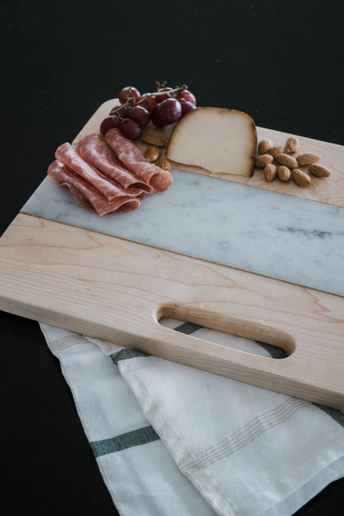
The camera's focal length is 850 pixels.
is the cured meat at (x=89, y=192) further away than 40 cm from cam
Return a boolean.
True
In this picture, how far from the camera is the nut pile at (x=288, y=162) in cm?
81.9 cm
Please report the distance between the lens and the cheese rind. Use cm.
81.9 cm
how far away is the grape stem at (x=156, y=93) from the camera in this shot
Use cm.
84.1 cm
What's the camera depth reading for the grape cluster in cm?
85.6 cm
